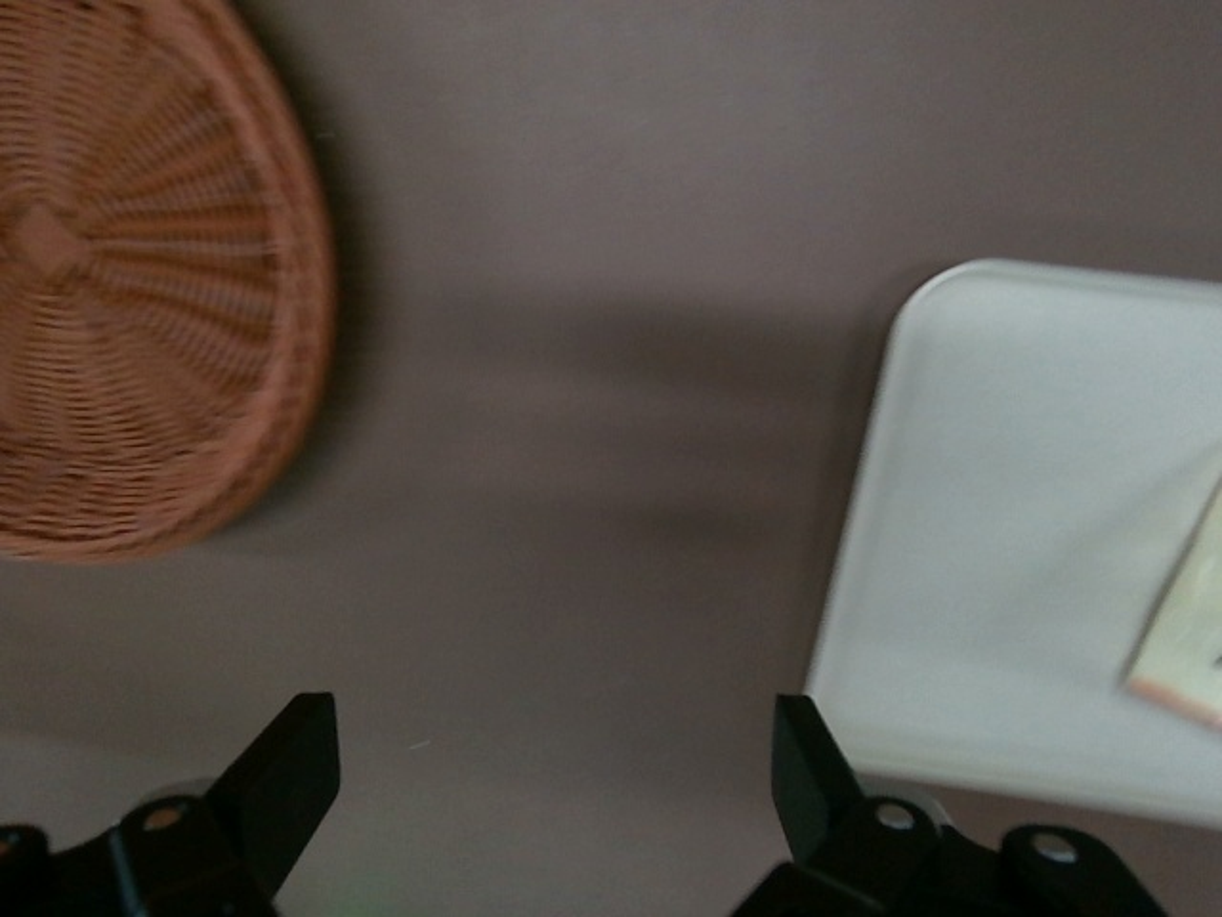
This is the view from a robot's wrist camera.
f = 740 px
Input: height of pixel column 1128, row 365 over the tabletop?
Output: It's 0.0 cm up.
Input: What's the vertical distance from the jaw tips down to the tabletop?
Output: The drop is 20.5 cm.
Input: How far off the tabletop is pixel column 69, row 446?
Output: Its height is 1.6 cm.
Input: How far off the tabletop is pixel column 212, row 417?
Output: Its height is 1.7 cm.
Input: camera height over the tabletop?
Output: It's 33.8 cm up.
